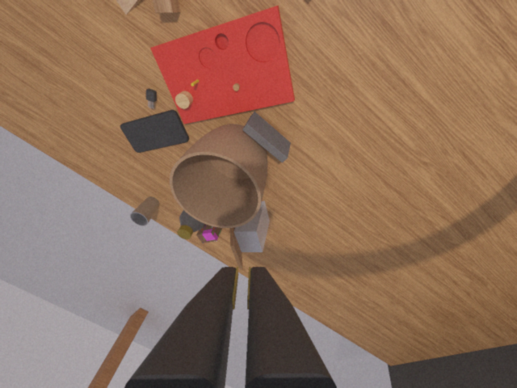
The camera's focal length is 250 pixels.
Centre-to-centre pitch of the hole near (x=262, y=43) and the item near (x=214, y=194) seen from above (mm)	211
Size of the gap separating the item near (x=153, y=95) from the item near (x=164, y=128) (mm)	12
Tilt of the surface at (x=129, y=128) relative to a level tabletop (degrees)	0
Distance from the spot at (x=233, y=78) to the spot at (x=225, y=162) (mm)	175
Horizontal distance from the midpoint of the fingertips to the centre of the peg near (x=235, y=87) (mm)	102
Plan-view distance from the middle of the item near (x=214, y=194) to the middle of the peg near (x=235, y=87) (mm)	139
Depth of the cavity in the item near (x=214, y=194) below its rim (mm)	136
